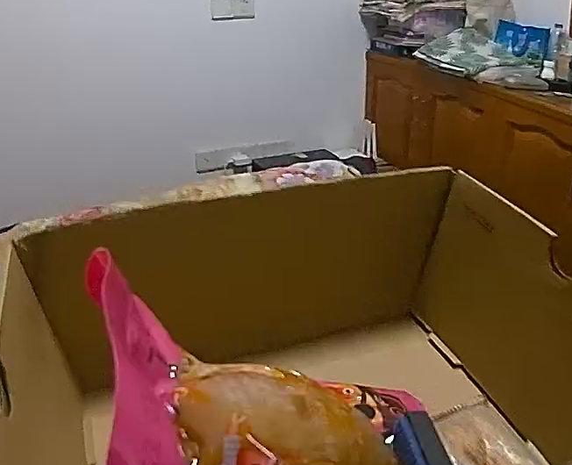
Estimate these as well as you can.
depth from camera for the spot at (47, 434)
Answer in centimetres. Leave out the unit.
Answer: 23.6
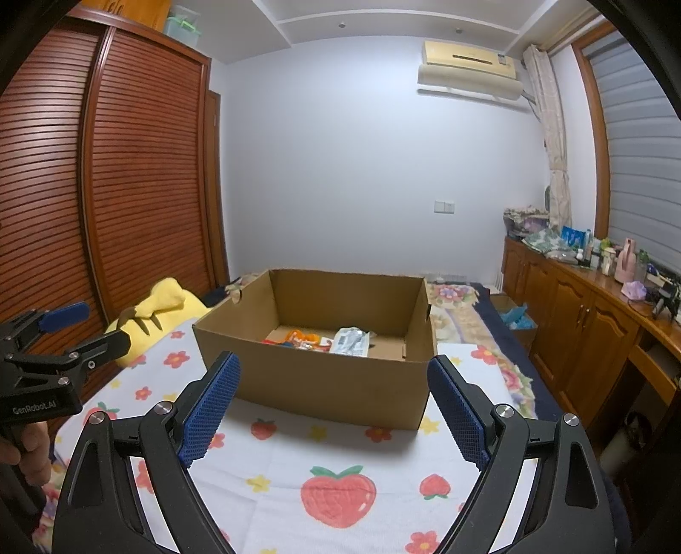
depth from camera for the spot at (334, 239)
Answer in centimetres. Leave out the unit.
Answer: 218.6
